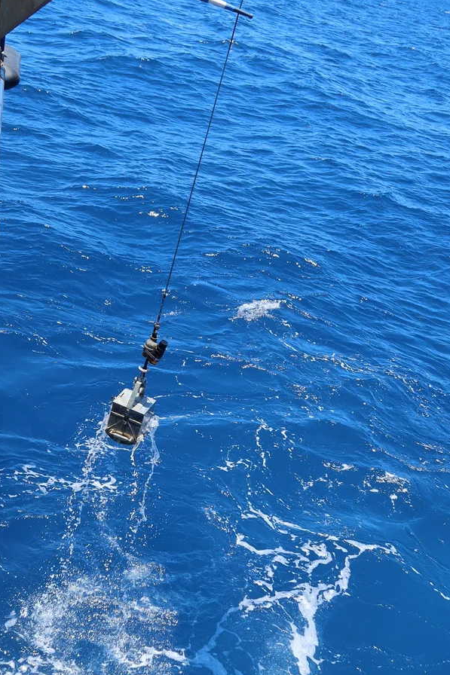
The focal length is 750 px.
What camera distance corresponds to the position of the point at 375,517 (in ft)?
29.6

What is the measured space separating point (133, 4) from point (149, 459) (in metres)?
34.7

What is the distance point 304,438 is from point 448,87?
114 feet

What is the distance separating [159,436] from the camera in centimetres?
920

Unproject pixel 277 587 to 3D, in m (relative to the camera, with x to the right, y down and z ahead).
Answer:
(0.54, 2.59, 7.69)

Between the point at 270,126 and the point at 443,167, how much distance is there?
18.7ft

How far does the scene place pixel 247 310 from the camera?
12.3 m

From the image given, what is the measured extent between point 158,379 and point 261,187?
29.3 feet

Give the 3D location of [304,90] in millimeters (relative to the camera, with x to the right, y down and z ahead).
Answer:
(3080, -9684, 29805)

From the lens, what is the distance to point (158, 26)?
111 feet

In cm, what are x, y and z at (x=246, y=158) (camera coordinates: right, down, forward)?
(57, -474, 2005)

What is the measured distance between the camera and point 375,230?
57.9 feet

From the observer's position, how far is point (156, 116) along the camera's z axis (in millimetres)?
20803

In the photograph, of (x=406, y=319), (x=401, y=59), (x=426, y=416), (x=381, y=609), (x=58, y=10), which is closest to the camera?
(x=381, y=609)

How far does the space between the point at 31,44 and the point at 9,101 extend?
7.40m

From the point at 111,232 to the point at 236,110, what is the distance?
1231 centimetres

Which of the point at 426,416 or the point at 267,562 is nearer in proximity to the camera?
the point at 267,562

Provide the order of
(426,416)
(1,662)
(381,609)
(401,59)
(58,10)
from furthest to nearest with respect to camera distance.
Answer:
(401,59), (58,10), (426,416), (381,609), (1,662)

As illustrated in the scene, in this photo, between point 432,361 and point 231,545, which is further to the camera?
point 432,361

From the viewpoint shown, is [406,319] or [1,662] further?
[406,319]

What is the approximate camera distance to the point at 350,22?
5761 cm

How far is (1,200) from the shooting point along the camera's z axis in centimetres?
1371

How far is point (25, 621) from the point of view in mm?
6518
